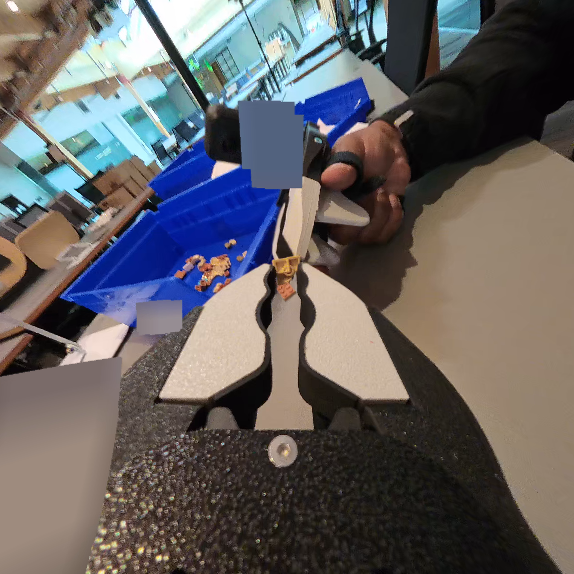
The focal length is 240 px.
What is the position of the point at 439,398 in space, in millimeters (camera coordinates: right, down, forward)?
(40, 29, 63)

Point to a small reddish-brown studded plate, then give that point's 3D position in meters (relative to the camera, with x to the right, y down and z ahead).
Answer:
(286, 291), at (-0.001, 0.005, 0.275)

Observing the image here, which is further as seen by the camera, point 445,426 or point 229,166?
point 229,166

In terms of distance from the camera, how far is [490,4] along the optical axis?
0.528m

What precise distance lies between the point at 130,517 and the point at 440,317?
0.650 ft

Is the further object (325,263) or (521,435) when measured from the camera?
(325,263)

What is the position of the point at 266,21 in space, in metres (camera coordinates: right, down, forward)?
(-0.393, -5.089, 4.619)

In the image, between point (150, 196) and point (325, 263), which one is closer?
point (325, 263)

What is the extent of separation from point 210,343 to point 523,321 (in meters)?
0.191

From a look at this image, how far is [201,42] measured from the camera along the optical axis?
4.682 m

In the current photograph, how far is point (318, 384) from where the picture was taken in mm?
68

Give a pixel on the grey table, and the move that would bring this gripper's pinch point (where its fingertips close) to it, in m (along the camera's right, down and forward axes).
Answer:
[465, 279], offset (0.141, 0.005, 0.046)

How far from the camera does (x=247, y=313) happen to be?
91 millimetres

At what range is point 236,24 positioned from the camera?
4656 millimetres

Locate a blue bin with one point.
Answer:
(161,273)

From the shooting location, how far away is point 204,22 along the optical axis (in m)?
4.520

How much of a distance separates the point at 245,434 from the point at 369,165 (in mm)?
223

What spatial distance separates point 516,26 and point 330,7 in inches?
224.11

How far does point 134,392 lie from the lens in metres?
0.064

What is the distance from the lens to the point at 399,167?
230mm
